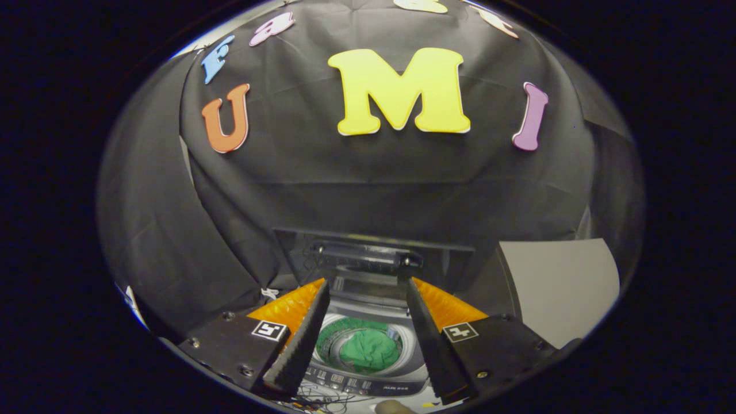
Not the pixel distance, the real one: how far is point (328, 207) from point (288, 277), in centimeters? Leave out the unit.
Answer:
72.3
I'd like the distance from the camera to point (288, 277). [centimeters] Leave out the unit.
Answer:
99.6
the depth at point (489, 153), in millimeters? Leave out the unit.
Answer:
444
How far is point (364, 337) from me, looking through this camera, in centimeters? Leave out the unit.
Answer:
57.9
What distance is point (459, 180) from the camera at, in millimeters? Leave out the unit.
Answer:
510
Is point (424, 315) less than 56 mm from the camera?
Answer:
no
